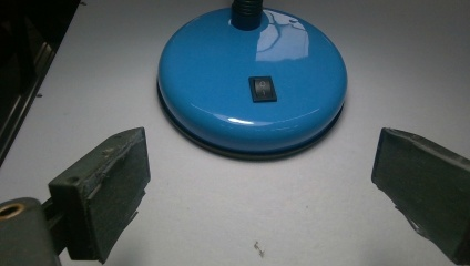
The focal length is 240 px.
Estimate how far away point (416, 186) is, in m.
0.073
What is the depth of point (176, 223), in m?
0.129
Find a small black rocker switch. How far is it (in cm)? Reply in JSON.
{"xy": [262, 89], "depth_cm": 15.1}
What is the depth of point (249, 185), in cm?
14.2
